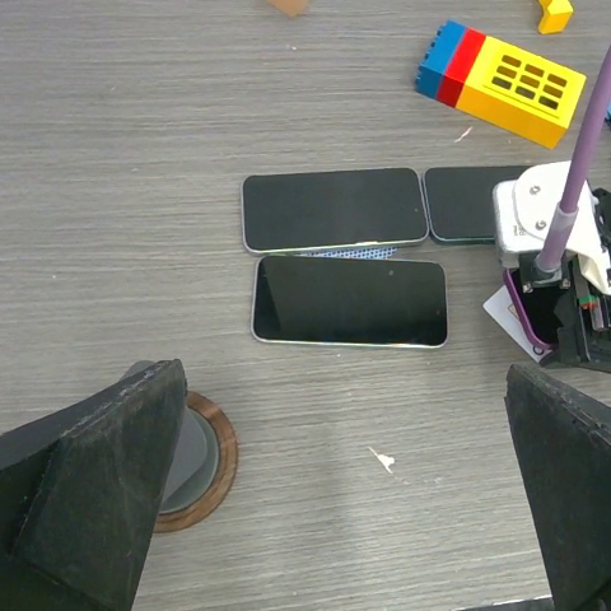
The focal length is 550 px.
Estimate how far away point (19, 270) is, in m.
0.41
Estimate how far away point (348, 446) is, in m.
0.39
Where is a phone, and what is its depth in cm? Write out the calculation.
Position in the image: (340, 302)
Opposite edges: (253, 298), (445, 305)
Size in pixels = √((445 − 253)² + (305 − 298)²) = 192 px
True size ≈ 14.5 cm
Distance from the camera = focal length × true size / size in pixels = 550 × 14.5 / 192 = 41.5 cm
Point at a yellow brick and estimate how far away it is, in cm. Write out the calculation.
Position in the image: (517, 85)
Opposite edges: (471, 71), (573, 114)
Size in pixels = √((573 − 471)² + (114 − 71)²) = 111 px
True size ≈ 9.6 cm
Distance from the camera = focal length × true size / size in pixels = 550 × 9.6 / 111 = 47.6 cm
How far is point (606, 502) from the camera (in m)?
0.09
